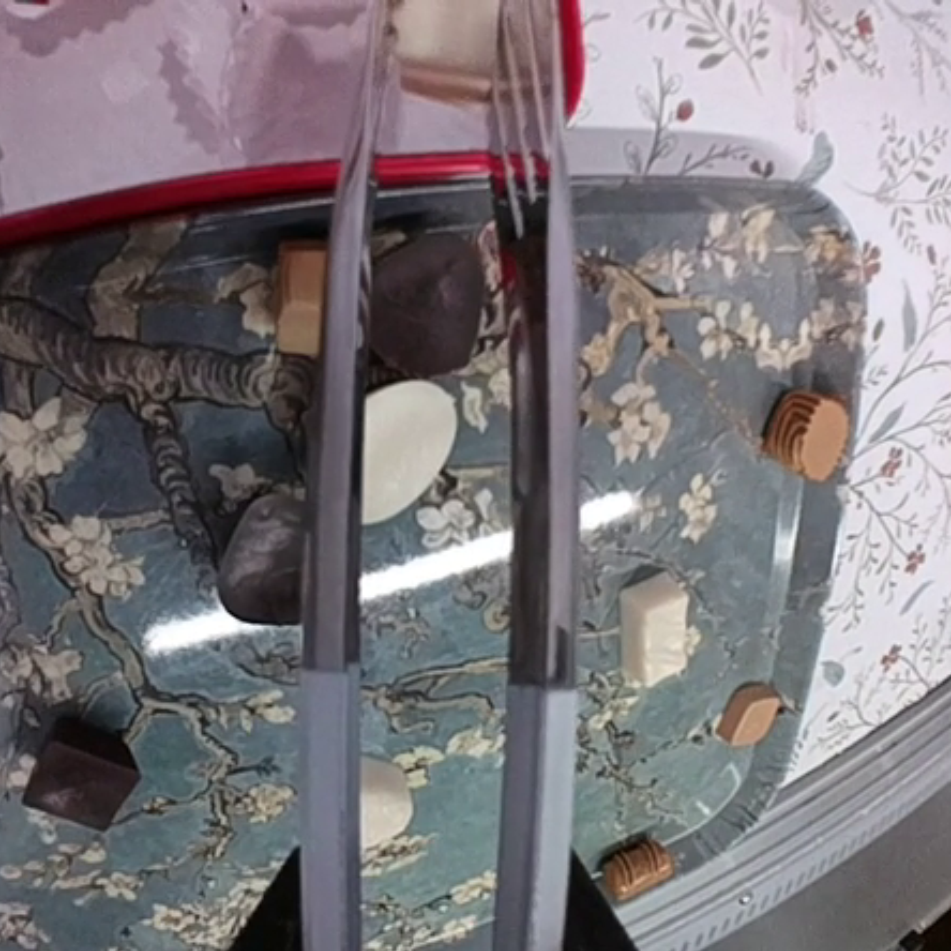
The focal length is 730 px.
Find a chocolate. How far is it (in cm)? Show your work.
Location: (403, 446)
Edge pixels: (410, 380), (410, 506)
Span in pixels = 506 - 380 = 126 px
Real span ~ 3.1 cm
Distance = focal length * real span / span in pixels = 730 * 3.1 / 126 = 18.0 cm
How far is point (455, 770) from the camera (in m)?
0.24
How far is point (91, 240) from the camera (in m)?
0.13
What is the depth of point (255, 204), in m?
0.15
